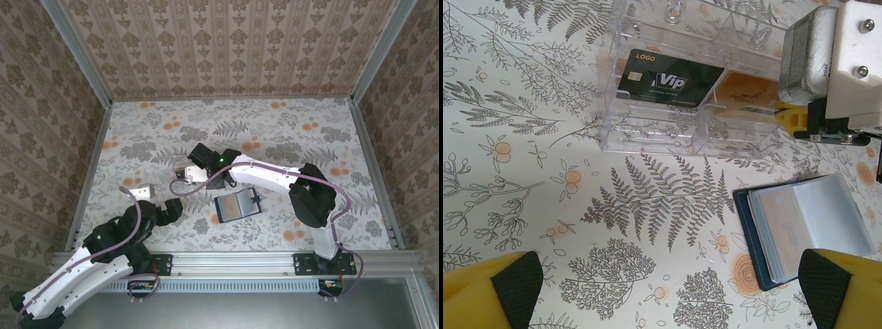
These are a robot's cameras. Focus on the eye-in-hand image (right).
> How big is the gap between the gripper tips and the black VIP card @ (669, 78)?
6.9 inches
